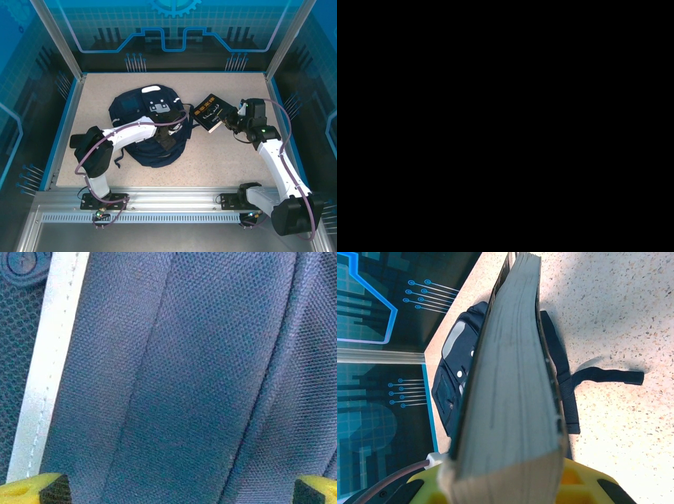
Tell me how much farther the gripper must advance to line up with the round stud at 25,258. 1.1 inches
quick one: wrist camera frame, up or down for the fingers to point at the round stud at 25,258 up
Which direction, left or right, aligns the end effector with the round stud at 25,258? left
